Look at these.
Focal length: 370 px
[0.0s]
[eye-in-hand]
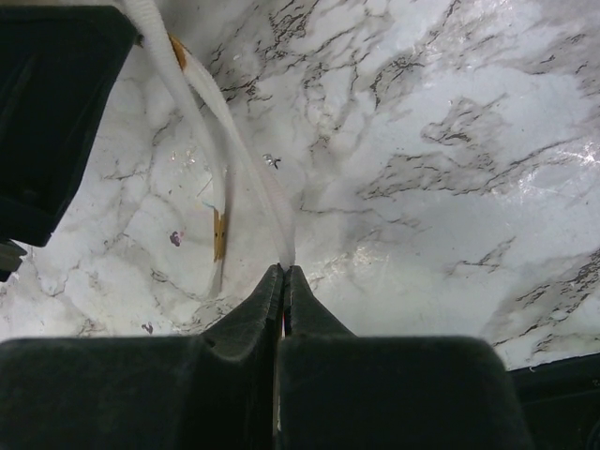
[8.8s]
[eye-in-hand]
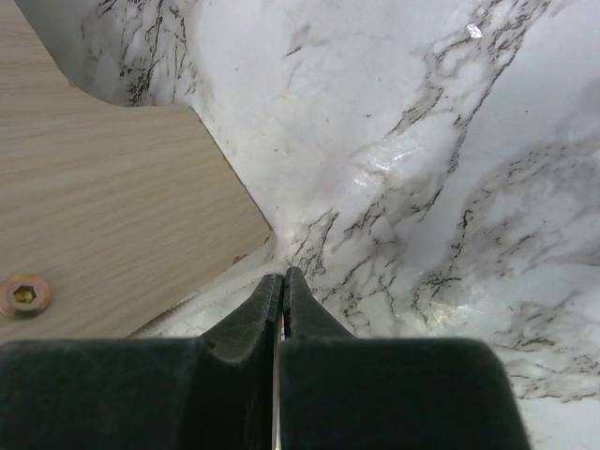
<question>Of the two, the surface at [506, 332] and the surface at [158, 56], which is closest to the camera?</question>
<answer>surface at [506, 332]</answer>
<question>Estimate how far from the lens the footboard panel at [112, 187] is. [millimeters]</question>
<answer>125</answer>
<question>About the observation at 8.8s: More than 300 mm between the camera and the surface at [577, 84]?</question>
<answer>no</answer>
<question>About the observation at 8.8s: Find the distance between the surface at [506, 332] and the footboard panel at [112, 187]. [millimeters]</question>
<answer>151</answer>
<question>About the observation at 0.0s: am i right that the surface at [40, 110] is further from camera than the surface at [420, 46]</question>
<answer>no</answer>
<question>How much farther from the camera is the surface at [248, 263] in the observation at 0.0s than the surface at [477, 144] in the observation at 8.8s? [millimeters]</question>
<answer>100</answer>
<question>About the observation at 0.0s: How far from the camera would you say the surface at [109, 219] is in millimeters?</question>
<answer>247</answer>
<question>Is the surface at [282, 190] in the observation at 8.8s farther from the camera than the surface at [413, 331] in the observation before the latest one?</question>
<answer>no</answer>
